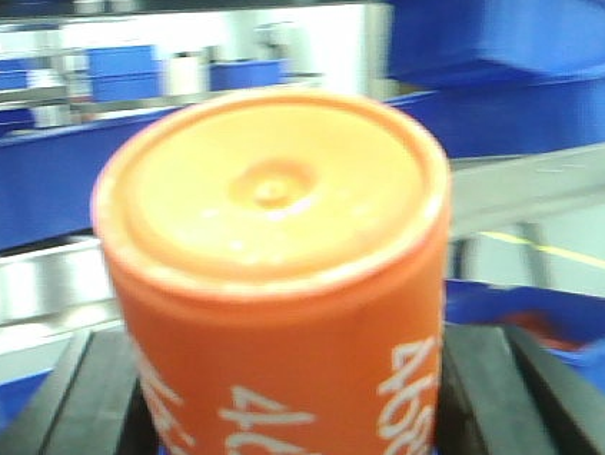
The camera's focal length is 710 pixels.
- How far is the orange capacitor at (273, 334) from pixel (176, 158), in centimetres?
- 3.0 centimetres.
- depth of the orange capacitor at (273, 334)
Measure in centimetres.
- 7.6 centimetres.
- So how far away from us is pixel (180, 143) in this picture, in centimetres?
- 9.5 centimetres.
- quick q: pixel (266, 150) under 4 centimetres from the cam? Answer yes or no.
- No.
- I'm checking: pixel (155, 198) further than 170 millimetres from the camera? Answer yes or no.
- No.
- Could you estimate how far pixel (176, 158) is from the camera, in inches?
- 3.7 inches.
